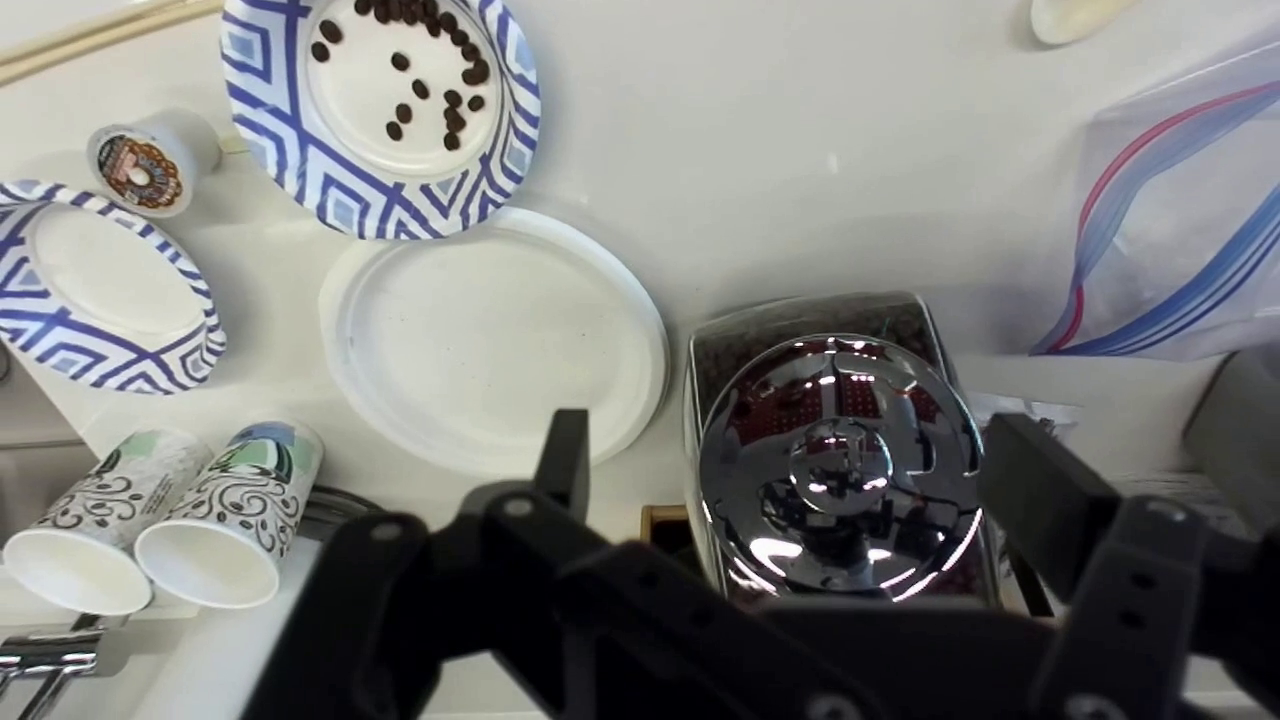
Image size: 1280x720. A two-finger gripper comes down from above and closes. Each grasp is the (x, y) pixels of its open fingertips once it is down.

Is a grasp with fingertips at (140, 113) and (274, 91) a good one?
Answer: No

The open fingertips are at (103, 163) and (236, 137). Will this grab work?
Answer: Yes

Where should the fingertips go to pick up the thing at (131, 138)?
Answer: [[113, 92], [221, 206]]

